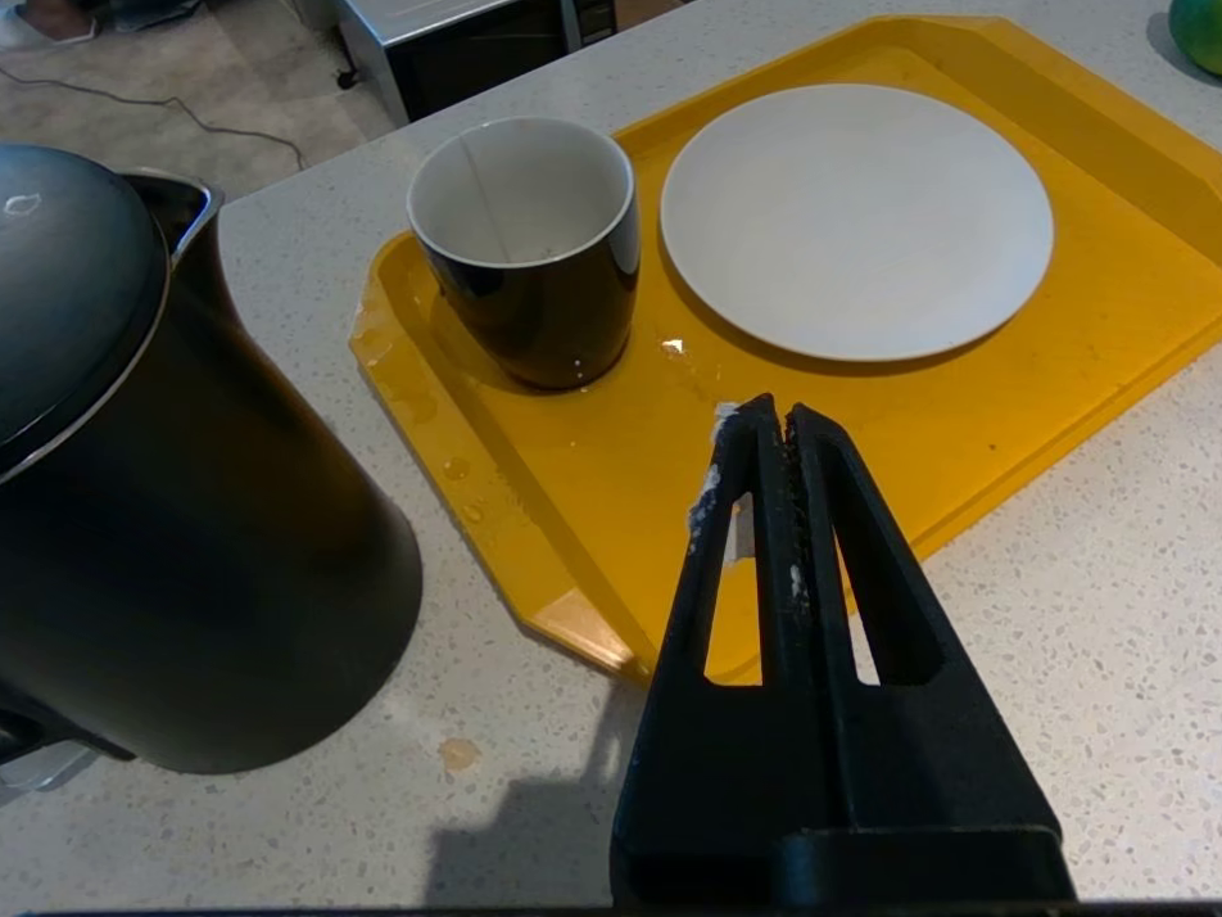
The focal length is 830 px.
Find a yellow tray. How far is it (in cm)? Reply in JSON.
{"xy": [1036, 415], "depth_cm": 39.2}
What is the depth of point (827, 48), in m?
0.52
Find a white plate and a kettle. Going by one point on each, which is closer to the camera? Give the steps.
White plate: at (854, 217), depth ≈ 45.0 cm
Kettle: at (75, 480), depth ≈ 18.7 cm
Comparison: 18.7 < 45.0
Closer: kettle
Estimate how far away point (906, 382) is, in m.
0.40
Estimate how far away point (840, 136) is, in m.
0.48
